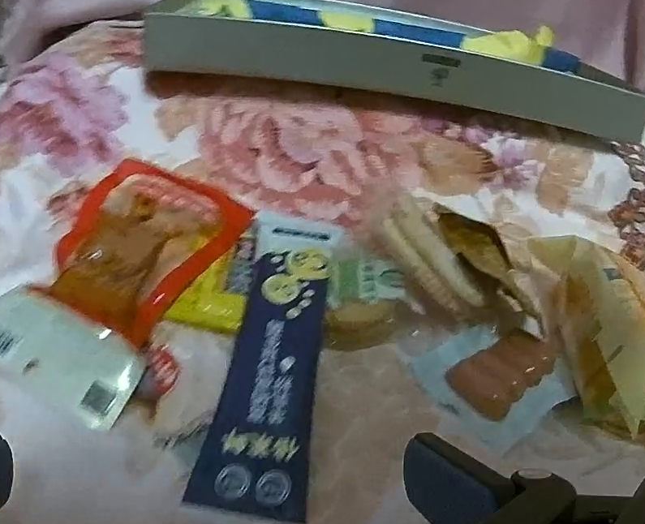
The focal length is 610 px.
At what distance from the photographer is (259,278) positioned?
0.28m

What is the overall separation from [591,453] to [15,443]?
0.25m

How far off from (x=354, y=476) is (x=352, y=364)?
0.210 feet

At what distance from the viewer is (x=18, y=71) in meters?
0.38

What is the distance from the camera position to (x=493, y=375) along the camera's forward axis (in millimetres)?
283

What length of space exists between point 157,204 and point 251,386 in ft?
0.39

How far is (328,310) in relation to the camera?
0.29 meters

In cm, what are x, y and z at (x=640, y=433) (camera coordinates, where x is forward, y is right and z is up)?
(26.4, 16.2, -8.1)

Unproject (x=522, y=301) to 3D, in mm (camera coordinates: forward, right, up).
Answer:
(305, 105, -19)

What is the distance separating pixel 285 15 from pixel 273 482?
1.562 feet

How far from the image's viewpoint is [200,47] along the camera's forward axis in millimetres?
347

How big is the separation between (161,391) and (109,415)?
0.092 ft

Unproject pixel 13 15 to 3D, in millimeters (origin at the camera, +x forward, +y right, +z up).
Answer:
(429, -248, 211)

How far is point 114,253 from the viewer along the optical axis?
10.25 inches

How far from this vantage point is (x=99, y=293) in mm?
241

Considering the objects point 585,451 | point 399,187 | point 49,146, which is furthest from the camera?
point 399,187

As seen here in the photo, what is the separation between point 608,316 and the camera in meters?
0.27

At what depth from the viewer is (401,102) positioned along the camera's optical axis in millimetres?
392

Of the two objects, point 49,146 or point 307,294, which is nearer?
point 307,294

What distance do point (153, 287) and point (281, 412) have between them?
0.270 feet

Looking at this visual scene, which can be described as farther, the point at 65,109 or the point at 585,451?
the point at 65,109

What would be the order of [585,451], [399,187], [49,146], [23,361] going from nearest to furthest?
[23,361] < [585,451] < [49,146] < [399,187]

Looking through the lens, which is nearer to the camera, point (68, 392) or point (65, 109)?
point (68, 392)
